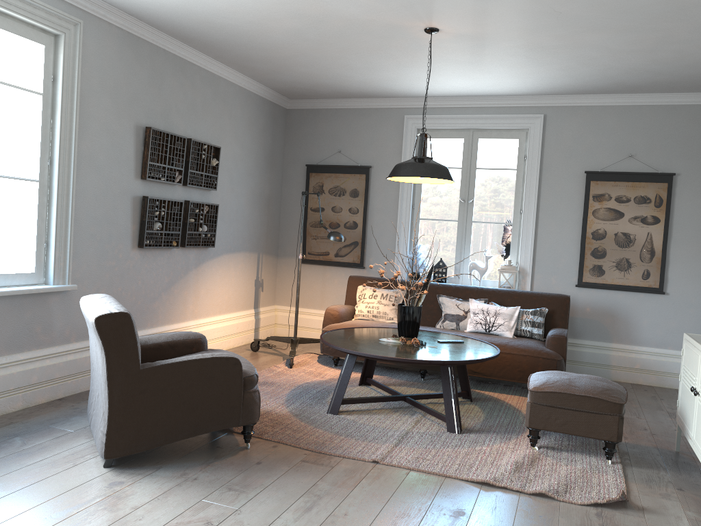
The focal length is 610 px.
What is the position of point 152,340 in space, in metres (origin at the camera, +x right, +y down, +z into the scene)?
(-1.22, 0.50, 3.73)

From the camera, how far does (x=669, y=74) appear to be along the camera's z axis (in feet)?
16.6

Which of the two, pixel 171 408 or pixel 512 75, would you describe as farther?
pixel 512 75

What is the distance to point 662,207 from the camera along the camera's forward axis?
5.69 meters

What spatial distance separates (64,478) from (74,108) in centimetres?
243

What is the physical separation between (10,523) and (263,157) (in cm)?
475

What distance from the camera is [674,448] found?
393 cm

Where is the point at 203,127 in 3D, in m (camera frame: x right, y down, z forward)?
(-1.34, -1.20, 5.55)

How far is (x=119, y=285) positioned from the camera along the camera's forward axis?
4.67 meters

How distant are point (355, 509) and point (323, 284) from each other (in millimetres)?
4277

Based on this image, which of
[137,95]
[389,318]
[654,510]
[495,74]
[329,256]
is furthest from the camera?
[329,256]

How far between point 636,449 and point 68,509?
3.27 meters

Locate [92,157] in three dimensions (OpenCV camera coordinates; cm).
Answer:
(-183, -72, 431)

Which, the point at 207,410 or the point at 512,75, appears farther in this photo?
the point at 512,75

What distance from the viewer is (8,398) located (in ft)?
12.3

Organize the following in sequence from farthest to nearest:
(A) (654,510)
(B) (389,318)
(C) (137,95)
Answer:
(B) (389,318) > (C) (137,95) > (A) (654,510)

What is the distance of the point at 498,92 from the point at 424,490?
4.25 meters

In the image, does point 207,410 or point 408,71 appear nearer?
point 207,410

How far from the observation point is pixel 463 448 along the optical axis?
3.63 m

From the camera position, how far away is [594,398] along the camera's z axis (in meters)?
3.51

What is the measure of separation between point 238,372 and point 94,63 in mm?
2516

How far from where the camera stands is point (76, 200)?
420 cm

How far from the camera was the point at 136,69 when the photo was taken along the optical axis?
467 centimetres
